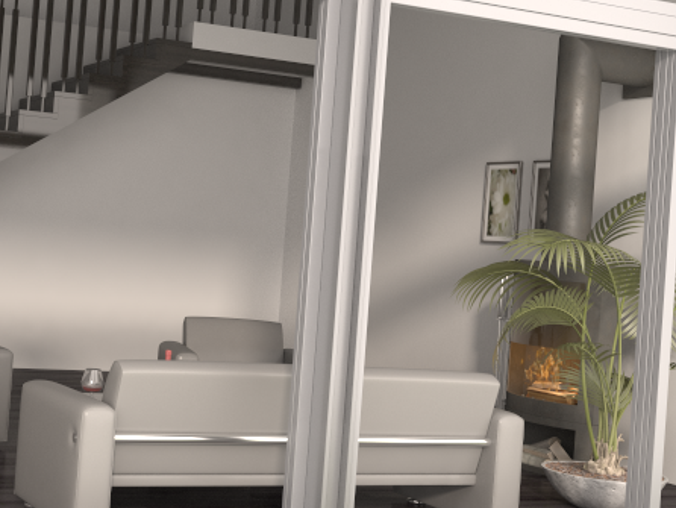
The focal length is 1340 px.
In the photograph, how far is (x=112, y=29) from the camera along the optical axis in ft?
34.8

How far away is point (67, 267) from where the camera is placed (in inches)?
453

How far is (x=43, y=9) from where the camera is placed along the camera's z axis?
12.3m

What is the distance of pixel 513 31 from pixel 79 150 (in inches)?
157

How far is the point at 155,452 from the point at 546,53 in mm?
5015

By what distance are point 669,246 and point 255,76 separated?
22.6ft

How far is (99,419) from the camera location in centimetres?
513

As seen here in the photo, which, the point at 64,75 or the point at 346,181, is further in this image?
the point at 64,75

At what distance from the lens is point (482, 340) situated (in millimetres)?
9779

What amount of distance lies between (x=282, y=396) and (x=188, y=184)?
6.70 metres

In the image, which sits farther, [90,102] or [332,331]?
[90,102]

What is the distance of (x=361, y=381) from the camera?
515 cm

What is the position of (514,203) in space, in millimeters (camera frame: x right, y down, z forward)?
(1221, -352, 9533)

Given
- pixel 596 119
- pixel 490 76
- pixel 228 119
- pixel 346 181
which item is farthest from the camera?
pixel 228 119

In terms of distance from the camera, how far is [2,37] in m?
10.2

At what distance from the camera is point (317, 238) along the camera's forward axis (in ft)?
16.8

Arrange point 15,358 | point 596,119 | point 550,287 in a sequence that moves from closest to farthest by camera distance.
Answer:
point 550,287 → point 596,119 → point 15,358

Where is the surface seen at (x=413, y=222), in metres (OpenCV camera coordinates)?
(0.58, -0.25, 10.67)

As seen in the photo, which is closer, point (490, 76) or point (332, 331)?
point (332, 331)

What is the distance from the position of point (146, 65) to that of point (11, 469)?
194 inches

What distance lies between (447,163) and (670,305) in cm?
454

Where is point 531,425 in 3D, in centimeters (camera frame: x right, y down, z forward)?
(119, 106, 857)

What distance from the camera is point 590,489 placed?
680 centimetres
